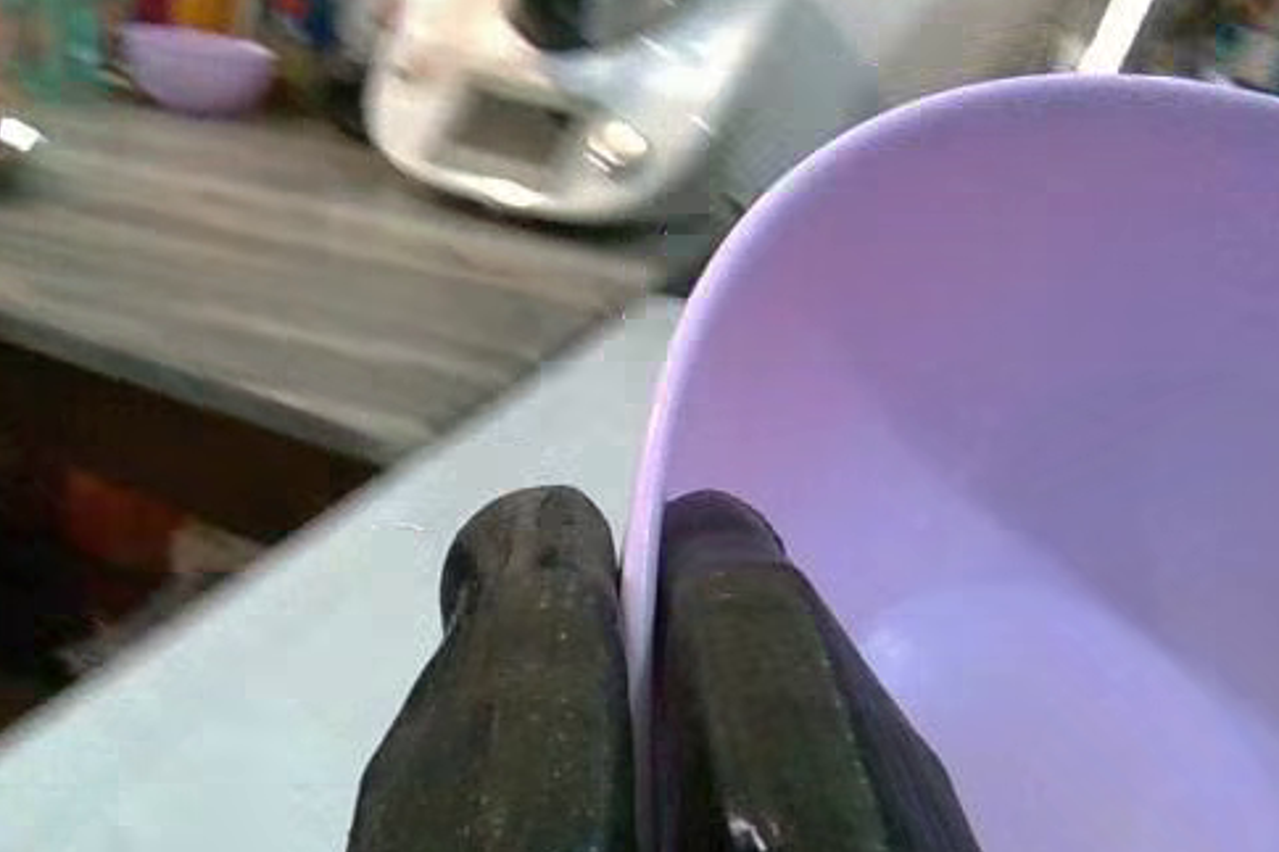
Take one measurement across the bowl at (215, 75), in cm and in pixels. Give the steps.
True span ≈ 12.4 cm
Opposite edges: (128, 59), (268, 86)
Span in the image = √((268 − 128)² + (86 − 59)²) = 143 px
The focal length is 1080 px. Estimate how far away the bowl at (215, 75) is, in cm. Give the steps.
Depth = focal length × true span / span in the image = 1080 × 12.4 / 143 = 93.7 cm
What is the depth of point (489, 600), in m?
0.08
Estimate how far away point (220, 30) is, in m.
1.09
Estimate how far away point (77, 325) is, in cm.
47.1
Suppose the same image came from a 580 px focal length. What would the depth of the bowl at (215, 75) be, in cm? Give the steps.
Depth = focal length × true span / span in the image = 580 × 12.4 / 143 = 50.3 cm
